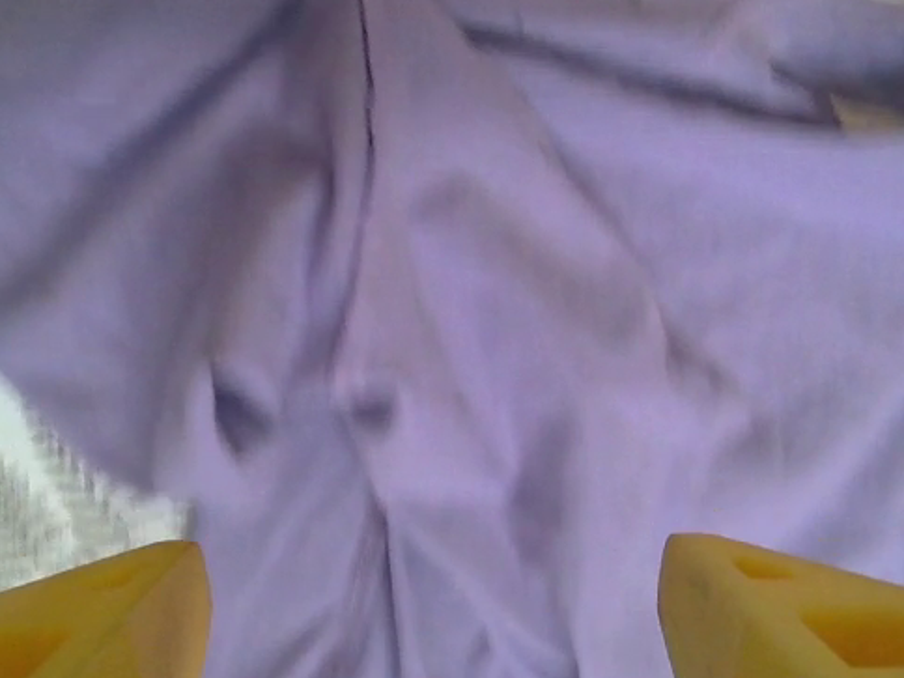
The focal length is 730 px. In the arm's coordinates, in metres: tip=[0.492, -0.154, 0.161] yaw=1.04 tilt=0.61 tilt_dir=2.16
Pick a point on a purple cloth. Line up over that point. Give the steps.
Purple cloth: at (411, 210)
Spot straight below the gripper: (300, 454)
Offset right in the picture: about 0.033 m
Offset up in the picture: about 0.076 m
Picture right, in the arm's axes = (cos(yaw), sin(yaw)) = (cos(1.04), sin(1.04)) = (0.506, 0.862)
Picture up, in the arm's axes = (-sin(yaw), cos(yaw)) = (-0.862, 0.506)
Move = offset right * picture right + offset up * picture up = 0.033 * (0.506, 0.862) + 0.076 * (-0.862, 0.506) = (-0.049, 0.067) m
New position = tip + move = (0.492, -0.154) + (-0.049, 0.067) = (0.443, -0.087) m
Length of the move = sqrt((-0.049)^2 + 0.067^2) = 0.083 m
Lined up before moving (within 0.02 m)? 0.083 >= 0.02, so no
